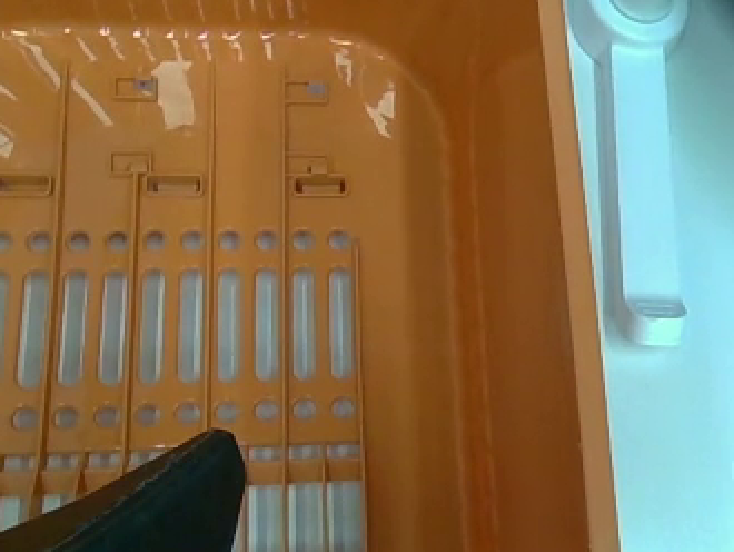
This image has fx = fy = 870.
Input: Please report the distance between the lens and point (581, 426). (in mm)
Output: 226 millimeters
Input: So how far away from us is point (36, 299) in this picture in mm?
Output: 392 millimeters
Input: From the camera, how far is point (677, 90) in mm?
Output: 453 millimeters
Input: How far is point (361, 428) from me, looking through this camera in mm?
Output: 375 millimeters
